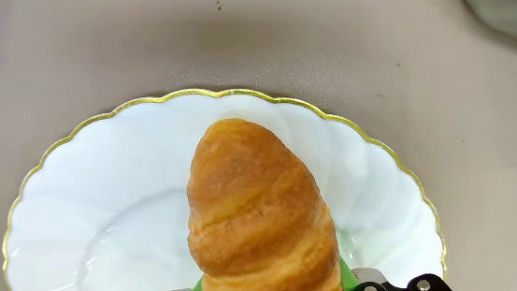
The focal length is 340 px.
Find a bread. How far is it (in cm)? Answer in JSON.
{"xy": [264, 247], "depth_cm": 9.1}
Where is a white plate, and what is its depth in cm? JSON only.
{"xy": [95, 238], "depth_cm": 13.0}
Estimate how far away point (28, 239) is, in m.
0.127
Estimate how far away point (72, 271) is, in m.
0.135
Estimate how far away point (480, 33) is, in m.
0.118
